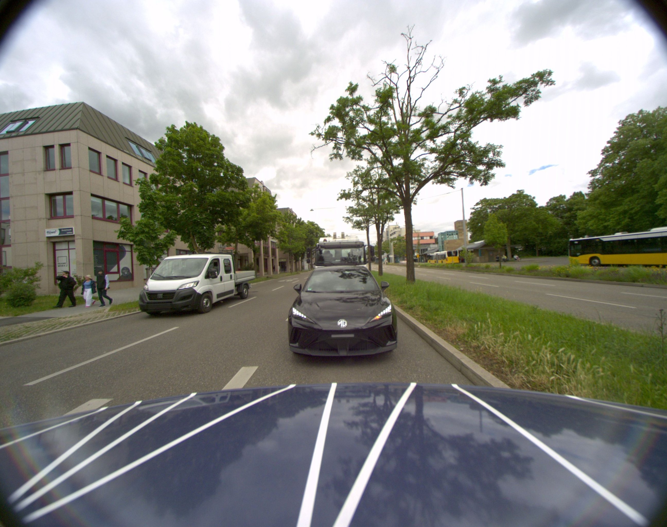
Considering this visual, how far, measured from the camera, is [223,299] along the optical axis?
30.9 ft

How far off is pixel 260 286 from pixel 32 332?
41.9ft

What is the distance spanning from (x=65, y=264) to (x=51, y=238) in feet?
6.36

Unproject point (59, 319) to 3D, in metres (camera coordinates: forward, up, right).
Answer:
(9.29, -2.13, -10.93)

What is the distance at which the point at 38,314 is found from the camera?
33.9ft

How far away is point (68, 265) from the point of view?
1624 cm

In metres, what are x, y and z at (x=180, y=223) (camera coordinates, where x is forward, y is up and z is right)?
(18.77, 3.38, -12.36)

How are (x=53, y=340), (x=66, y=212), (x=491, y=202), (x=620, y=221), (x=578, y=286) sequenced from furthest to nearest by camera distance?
(x=491, y=202) > (x=620, y=221) > (x=66, y=212) > (x=578, y=286) > (x=53, y=340)

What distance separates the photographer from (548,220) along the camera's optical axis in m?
38.5

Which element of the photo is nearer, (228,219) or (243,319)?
(243,319)

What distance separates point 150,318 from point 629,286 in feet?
71.4

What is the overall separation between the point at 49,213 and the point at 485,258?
61063 millimetres

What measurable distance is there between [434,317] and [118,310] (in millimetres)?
12361

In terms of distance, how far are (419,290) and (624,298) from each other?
7.50m

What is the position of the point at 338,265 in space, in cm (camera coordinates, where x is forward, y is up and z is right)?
(962, 4, 14)

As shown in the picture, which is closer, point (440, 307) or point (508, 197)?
point (440, 307)

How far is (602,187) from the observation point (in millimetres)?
24690

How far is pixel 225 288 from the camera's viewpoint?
957 cm

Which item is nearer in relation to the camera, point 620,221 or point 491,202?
point 620,221

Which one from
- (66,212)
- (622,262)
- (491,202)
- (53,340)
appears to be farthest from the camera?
(491,202)

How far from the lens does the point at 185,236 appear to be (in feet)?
55.2

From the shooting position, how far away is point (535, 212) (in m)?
37.5

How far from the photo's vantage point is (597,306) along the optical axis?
24.8 ft
